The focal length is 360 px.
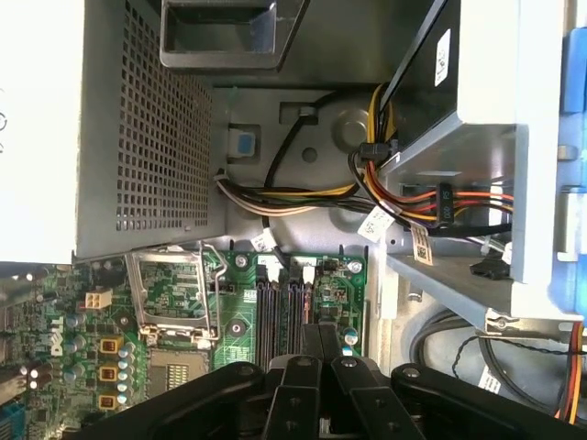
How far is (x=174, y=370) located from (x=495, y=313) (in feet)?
0.681

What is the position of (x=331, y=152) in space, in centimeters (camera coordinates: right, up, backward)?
(2.4, 4.7, -23.7)

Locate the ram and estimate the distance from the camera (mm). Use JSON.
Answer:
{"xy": [294, 316], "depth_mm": 225}

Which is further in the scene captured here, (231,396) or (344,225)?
(344,225)

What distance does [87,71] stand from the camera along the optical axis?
9.2 centimetres

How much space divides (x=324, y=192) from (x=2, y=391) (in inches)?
9.57

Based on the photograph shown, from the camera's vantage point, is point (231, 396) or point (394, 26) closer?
point (231, 396)

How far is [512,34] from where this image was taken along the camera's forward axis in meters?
0.079

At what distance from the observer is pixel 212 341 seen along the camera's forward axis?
0.760 ft

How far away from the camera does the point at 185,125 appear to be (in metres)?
0.165

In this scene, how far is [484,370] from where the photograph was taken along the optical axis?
0.756ft

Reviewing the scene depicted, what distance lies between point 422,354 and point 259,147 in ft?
0.571

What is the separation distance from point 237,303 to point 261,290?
21 millimetres

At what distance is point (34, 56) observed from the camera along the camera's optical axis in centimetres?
9.0

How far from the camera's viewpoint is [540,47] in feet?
0.246

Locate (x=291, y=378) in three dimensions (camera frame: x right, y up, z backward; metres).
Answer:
(-0.001, -0.044, -0.102)

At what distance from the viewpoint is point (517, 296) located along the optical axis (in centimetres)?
8.1

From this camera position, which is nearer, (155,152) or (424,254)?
(155,152)
